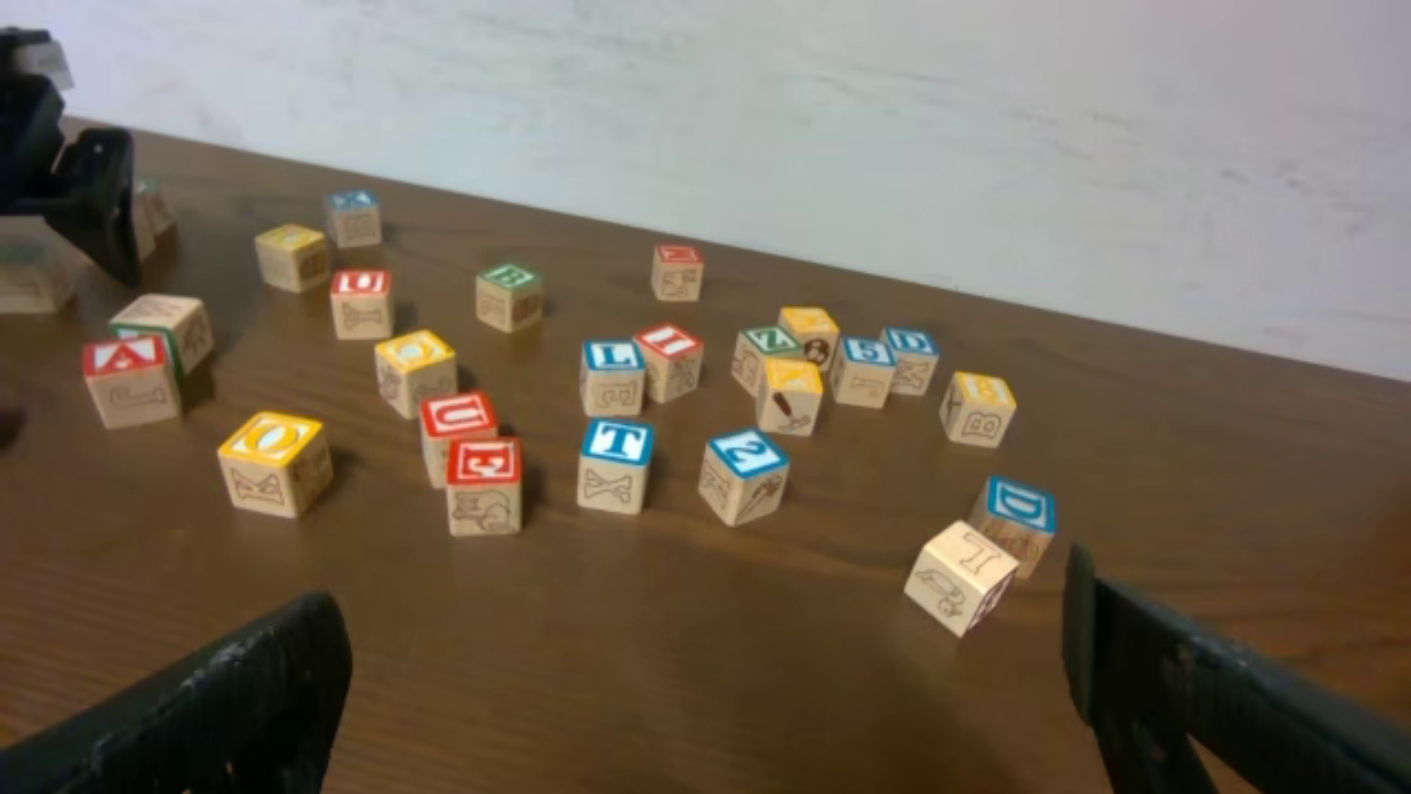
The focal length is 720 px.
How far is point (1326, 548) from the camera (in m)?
0.384
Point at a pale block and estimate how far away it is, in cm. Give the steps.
Position in the image: (614, 459)
Edges: (607, 511), (621, 421)
Size in the image = √((621 − 607)² + (511 − 421)²) = 91 px
True size ≈ 4.1 cm
Distance = focal length × true size ÷ size in the image = 720 × 4.1 ÷ 91 = 32.4 cm
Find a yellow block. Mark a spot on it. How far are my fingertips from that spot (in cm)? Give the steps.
Where the fingertips would meet: at (697, 656), depth ≈ 9.5 cm
Yellow block: at (413, 351), depth ≈ 35.6 cm
Forward = object depth − fingertip depth = 35.6 − 9.5 = 26.1 cm
Right of the fingertips ≈ -14.2 cm
Down from the fingertips ≈ -5.6 cm
Distance = √(forward² + right² + down²) = √(26.1² + (-14.2)² + (-5.6)²) = 30.2 cm
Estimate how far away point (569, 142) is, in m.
0.581
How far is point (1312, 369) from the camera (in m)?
0.571
